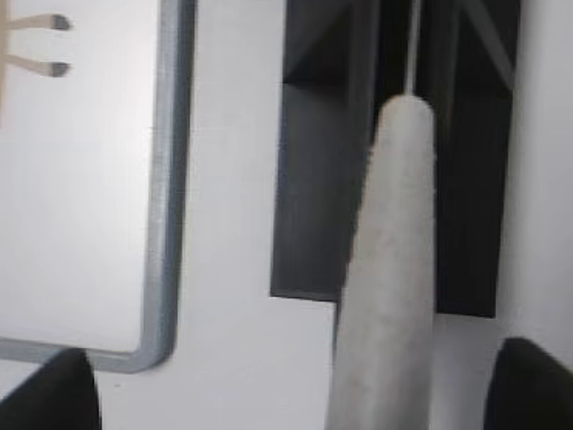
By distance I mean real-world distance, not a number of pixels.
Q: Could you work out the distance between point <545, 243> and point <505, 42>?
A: I get 69 mm.
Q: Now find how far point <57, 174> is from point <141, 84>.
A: It comes to 44 mm.
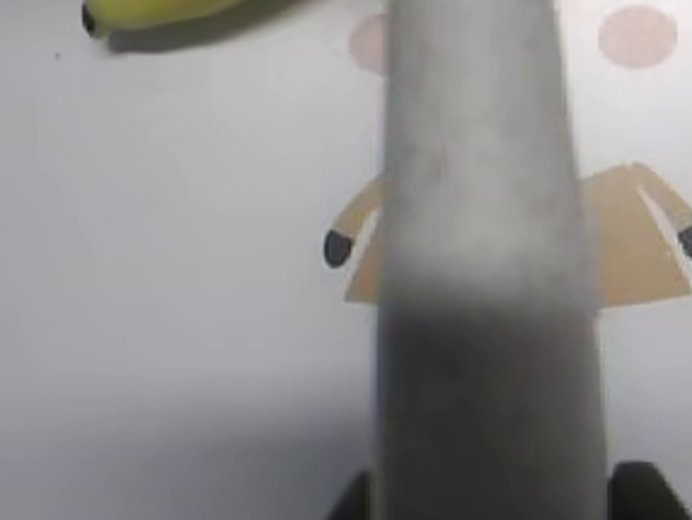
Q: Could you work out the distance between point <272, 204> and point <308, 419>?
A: I get 39 mm.
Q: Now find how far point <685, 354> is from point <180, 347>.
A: It comes to 90 mm.
